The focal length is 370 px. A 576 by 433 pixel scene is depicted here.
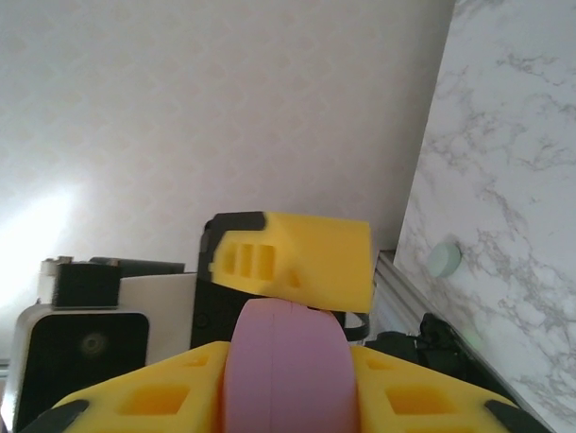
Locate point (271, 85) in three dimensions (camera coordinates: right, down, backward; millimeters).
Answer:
(-29, -228, -649)

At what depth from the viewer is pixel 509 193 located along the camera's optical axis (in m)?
0.467

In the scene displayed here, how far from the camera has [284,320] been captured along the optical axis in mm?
78

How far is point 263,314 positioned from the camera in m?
0.080

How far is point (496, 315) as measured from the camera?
18.66 inches

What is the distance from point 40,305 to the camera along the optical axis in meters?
0.136

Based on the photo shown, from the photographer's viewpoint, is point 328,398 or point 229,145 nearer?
point 328,398

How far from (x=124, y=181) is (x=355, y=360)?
0.649 m

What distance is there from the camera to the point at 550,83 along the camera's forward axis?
419 millimetres

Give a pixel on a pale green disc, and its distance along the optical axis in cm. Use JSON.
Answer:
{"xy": [445, 257], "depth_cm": 55.3}

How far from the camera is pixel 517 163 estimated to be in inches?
18.01

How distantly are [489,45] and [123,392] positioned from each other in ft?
2.014

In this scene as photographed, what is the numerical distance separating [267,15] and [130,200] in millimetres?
394

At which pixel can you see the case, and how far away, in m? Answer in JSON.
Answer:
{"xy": [286, 366], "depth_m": 0.068}

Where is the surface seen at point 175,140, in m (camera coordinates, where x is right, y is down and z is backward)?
(-0.195, -0.131, -0.642)

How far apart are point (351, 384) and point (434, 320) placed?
0.567m

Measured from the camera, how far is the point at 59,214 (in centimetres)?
64.4

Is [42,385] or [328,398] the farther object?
[42,385]

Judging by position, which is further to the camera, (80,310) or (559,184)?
(559,184)
